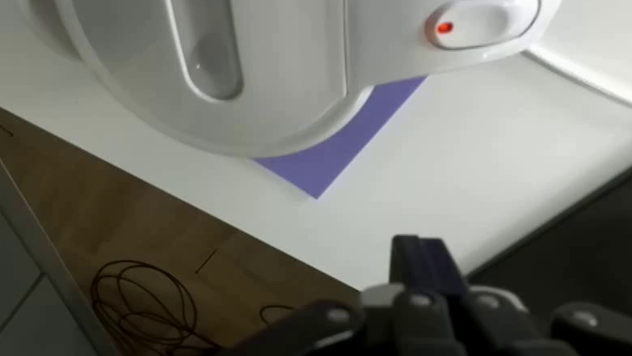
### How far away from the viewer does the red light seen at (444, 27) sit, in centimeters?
Approximately 20 centimeters

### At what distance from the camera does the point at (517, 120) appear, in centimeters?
Approximately 41 centimeters

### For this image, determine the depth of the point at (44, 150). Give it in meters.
Approximately 1.63 meters

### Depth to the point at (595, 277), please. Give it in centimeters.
Approximately 46 centimeters

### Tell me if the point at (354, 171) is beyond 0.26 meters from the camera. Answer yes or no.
Yes

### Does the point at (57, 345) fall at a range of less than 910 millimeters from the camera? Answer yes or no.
No

